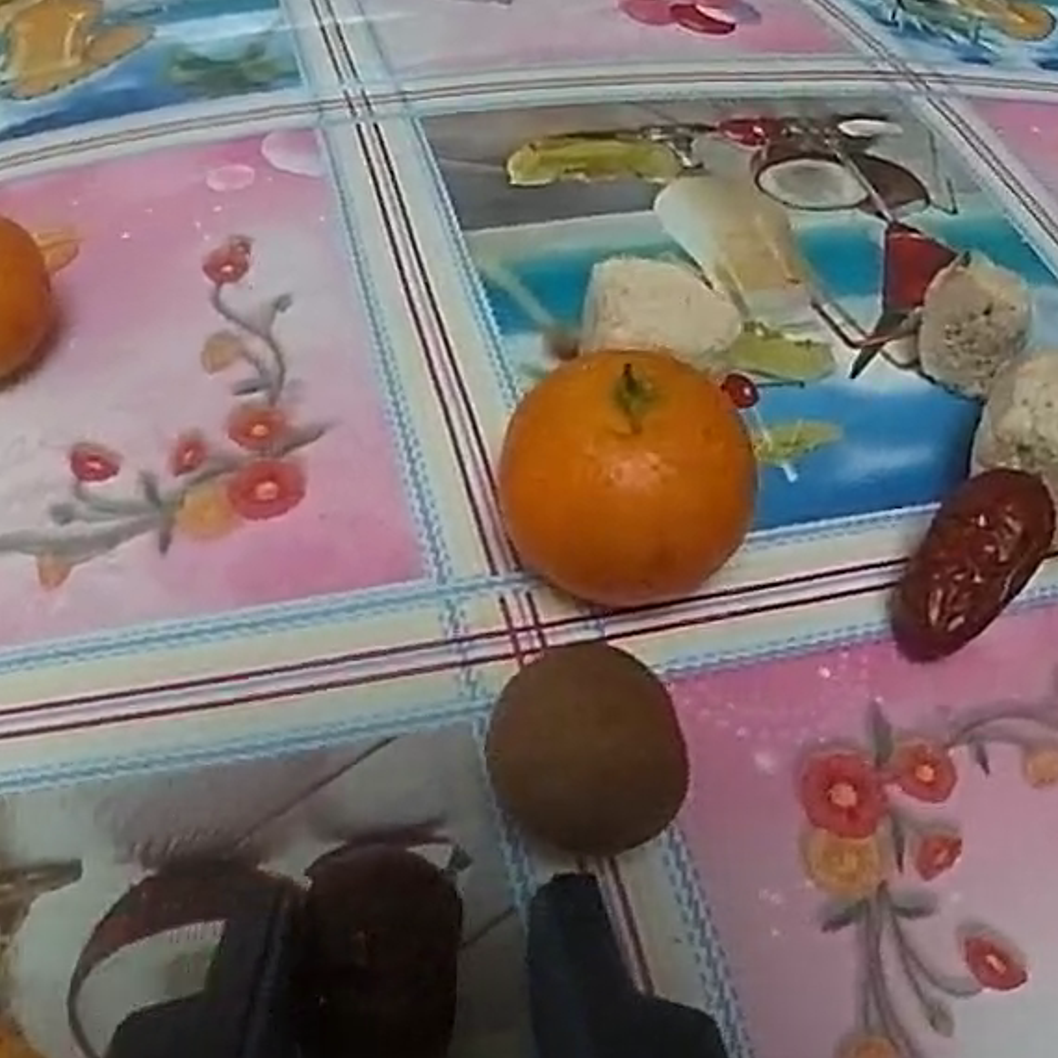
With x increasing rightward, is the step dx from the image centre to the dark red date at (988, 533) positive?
Yes.
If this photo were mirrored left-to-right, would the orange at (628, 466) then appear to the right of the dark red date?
Yes.
